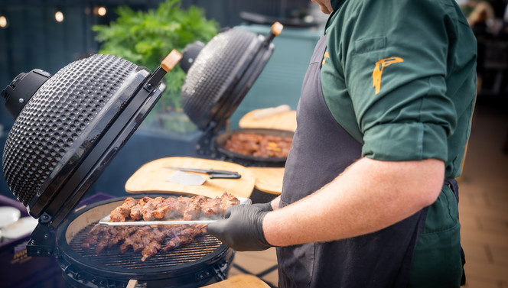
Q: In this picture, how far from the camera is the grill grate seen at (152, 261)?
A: 1.50 m
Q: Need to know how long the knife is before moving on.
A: 0.28 m
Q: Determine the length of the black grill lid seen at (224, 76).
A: 0.49 m
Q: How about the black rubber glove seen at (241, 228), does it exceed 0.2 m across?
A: No
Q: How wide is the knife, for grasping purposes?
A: 0.03 m
